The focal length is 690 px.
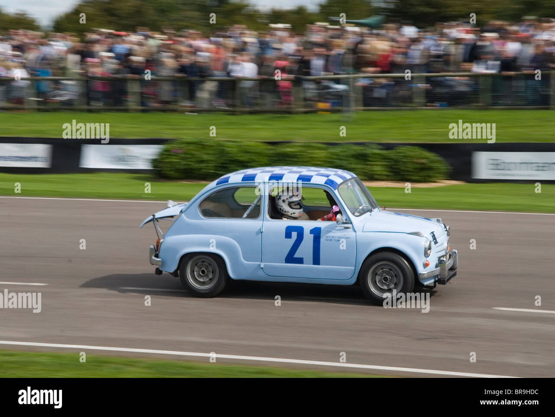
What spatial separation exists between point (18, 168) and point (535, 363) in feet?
53.5

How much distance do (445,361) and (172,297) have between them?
367 cm

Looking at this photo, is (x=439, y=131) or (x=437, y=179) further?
(x=439, y=131)

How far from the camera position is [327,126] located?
2140 cm

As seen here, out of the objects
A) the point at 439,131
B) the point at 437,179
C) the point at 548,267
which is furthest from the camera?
the point at 439,131

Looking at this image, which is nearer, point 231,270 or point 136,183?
point 231,270

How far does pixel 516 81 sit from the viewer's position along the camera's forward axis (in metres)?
19.6

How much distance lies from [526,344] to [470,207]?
8.10 m

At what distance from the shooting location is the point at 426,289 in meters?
8.64

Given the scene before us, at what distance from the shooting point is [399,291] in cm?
779

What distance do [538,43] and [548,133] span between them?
8.49 ft

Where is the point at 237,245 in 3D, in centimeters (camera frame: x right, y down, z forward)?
(-48, 44, 819)

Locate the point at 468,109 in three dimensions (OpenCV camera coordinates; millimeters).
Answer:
(5631, -2908, 20368)

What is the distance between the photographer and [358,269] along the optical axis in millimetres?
7882

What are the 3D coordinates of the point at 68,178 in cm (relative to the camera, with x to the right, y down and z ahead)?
(-557, -79, 1840)

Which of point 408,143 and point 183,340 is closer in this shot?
point 183,340

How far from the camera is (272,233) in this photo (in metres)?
8.07

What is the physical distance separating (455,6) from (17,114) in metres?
28.8

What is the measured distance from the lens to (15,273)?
10.1 metres

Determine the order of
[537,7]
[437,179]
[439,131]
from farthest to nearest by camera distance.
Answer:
[537,7], [439,131], [437,179]

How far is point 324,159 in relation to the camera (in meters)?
17.2

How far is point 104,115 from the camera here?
78.2 ft

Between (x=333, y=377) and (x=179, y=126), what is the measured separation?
17702 mm
